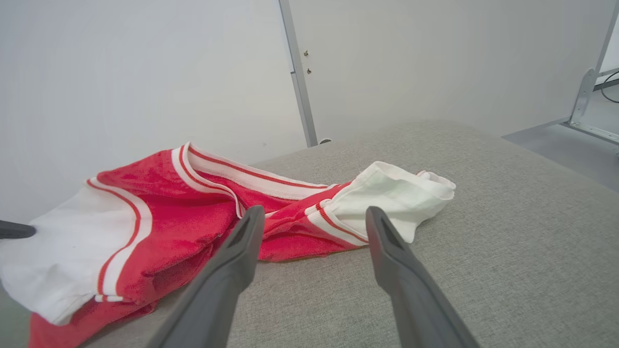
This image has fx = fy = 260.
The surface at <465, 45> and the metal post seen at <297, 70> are 442 mm apart.
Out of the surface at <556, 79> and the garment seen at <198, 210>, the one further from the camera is the surface at <556, 79>.
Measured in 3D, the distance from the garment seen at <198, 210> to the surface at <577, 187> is 361 mm.
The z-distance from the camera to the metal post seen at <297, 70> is 593 mm.
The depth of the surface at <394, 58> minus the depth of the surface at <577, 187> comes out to 403 mm.
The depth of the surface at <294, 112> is 608 mm.
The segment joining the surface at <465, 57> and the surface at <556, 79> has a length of 365 mm.
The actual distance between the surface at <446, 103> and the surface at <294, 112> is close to 438 mm.
